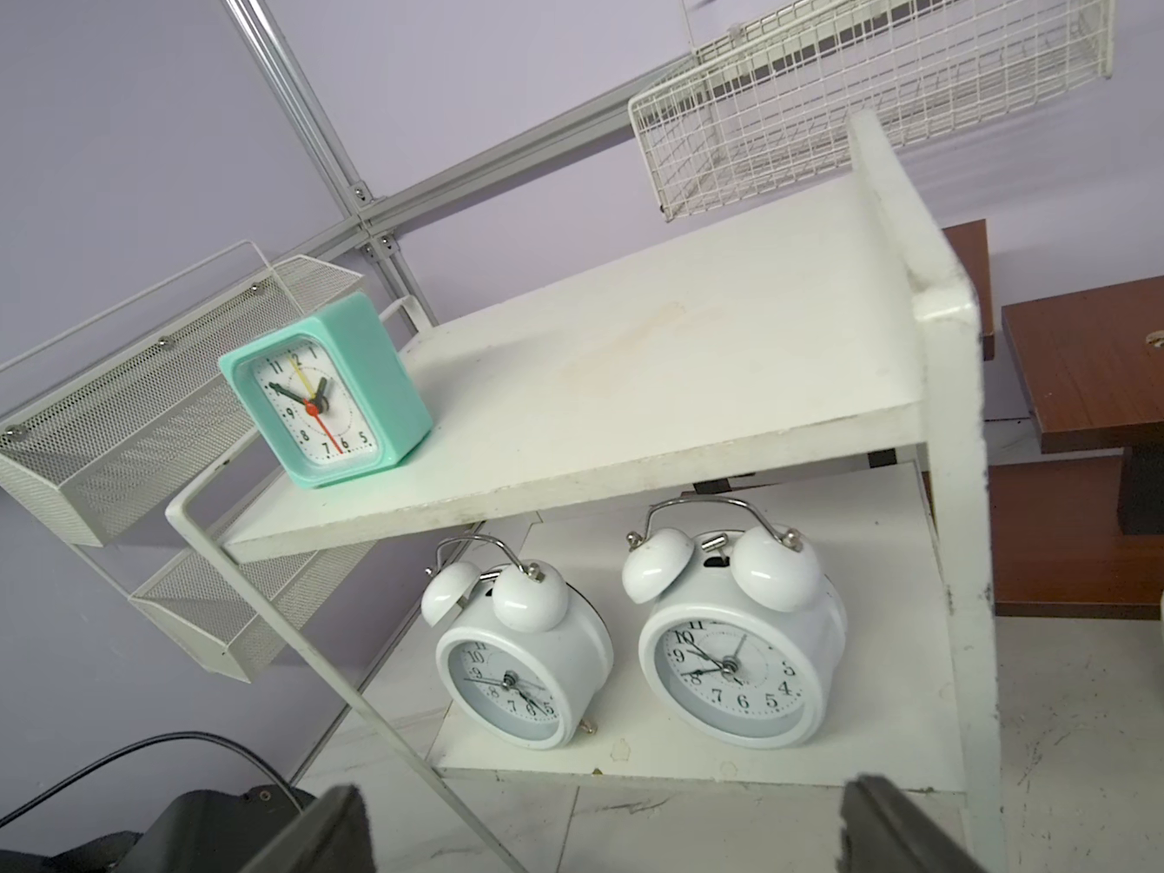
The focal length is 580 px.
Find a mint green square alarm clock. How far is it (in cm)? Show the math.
Location: (324, 387)
Opposite edges: (262, 434), (400, 363)
Size in the image = √((400 - 262)² + (434 - 363)²) = 155 px
Physical size ≈ 6.7 cm
Depth = focal length × physical size / size in the image = 580 × 6.7 / 155 = 25.1 cm
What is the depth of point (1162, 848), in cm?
31.8
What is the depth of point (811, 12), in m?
0.450
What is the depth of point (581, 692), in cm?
28.7
